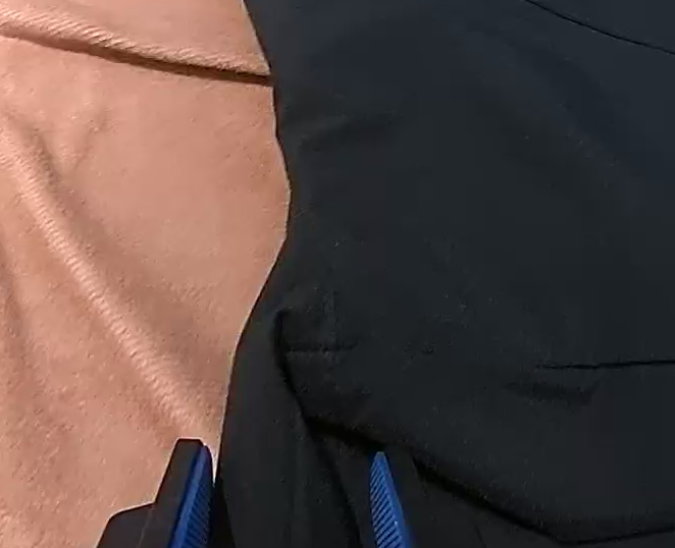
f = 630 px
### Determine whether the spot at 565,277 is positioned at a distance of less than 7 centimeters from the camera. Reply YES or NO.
NO

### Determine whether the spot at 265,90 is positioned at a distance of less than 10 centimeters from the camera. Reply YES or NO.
NO

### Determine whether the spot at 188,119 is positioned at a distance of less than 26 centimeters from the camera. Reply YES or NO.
YES

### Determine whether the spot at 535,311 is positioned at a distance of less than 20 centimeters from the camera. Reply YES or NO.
YES

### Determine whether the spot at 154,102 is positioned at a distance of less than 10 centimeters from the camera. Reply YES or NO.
NO

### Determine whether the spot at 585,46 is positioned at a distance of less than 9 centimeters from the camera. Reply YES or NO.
NO

